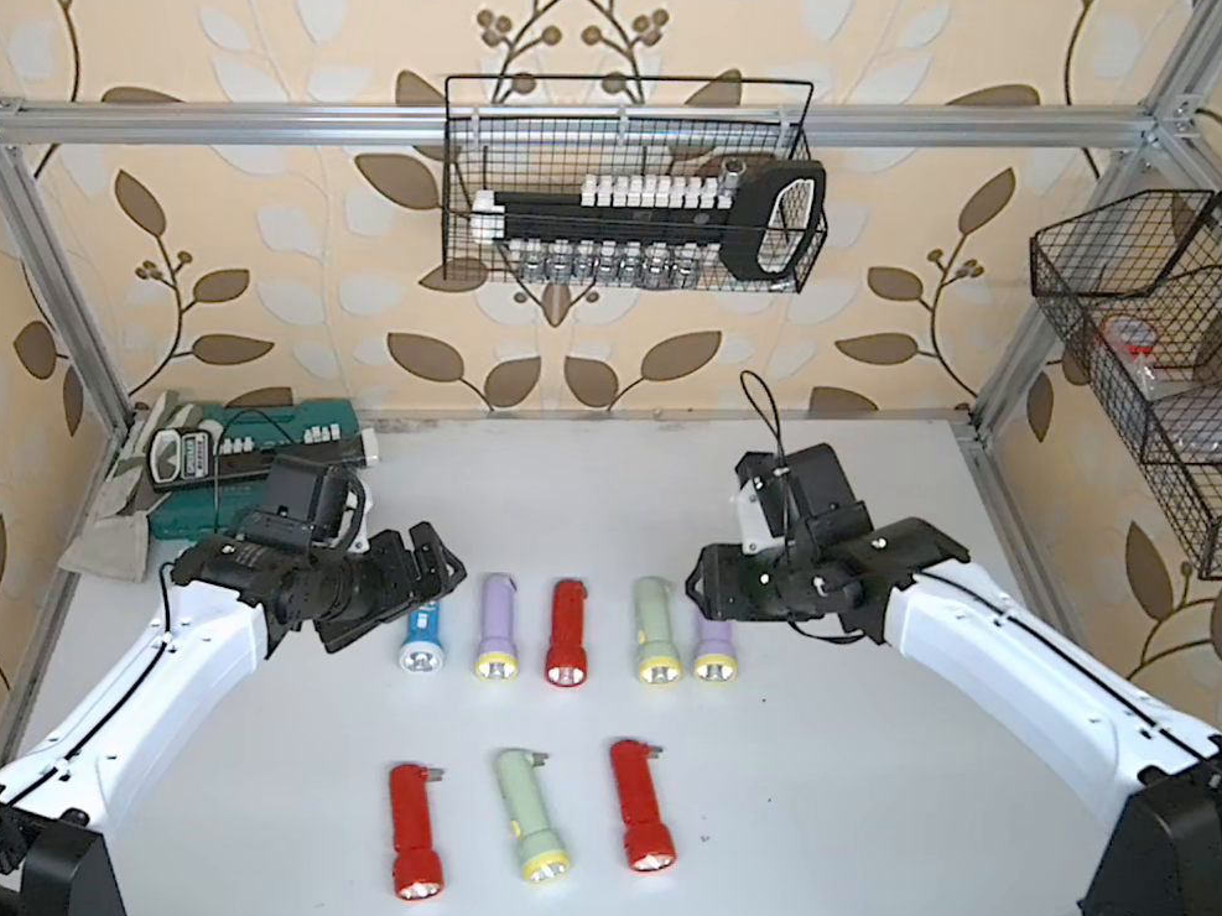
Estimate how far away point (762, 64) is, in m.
0.902
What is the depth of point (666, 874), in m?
0.848
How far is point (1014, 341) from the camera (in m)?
1.159
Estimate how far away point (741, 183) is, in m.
0.815
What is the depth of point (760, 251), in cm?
87.9
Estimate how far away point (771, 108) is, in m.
0.931
